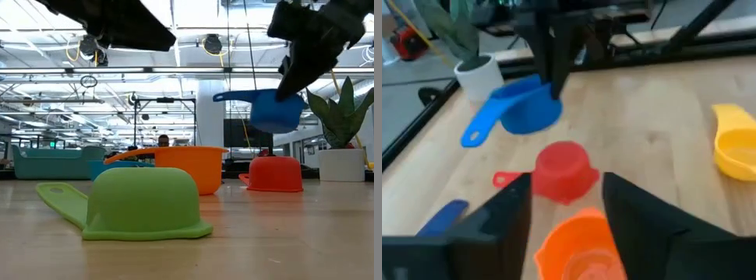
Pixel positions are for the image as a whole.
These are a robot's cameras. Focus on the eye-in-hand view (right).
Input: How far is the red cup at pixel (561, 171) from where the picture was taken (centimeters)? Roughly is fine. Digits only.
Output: 31
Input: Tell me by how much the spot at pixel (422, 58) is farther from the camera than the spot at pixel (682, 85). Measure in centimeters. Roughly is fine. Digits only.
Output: 326
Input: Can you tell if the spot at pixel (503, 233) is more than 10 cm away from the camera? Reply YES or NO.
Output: NO
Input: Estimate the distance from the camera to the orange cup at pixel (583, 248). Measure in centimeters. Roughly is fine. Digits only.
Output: 26
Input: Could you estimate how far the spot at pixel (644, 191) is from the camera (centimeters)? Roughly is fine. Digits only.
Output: 9
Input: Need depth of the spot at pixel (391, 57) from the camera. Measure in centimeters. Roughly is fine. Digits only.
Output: 373
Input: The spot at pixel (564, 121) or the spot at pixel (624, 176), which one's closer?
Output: spot at pixel (624, 176)
